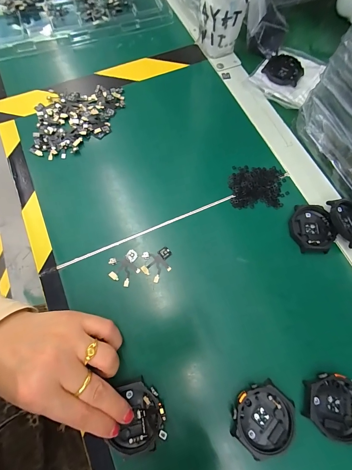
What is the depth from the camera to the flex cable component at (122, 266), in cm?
25.2
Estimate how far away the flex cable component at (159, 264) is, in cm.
25.6
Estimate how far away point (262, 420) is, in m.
0.202
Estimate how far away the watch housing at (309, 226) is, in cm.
26.9
